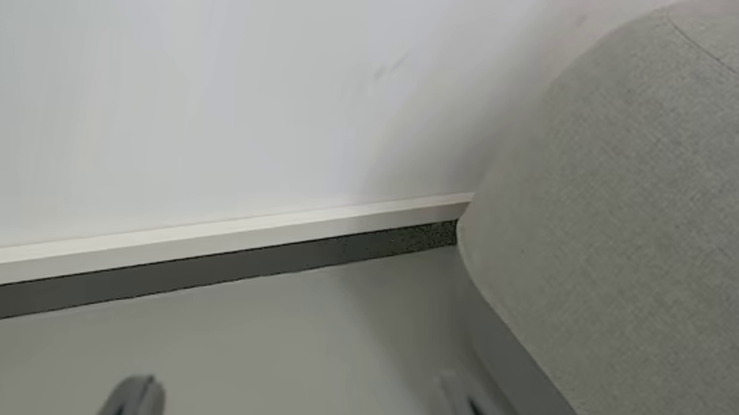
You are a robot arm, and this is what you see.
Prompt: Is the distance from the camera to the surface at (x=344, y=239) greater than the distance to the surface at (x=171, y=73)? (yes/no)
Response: yes

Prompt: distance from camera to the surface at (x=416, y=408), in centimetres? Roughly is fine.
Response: 57 centimeters

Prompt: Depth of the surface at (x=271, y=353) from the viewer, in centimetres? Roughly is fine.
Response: 56 centimeters

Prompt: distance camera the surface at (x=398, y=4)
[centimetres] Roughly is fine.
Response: 52 centimeters

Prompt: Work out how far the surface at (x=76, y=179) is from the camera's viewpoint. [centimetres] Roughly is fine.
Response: 46 centimeters

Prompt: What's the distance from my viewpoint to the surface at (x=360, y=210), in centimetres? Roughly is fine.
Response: 65 centimeters

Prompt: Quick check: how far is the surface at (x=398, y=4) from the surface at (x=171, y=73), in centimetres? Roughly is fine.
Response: 18 centimeters

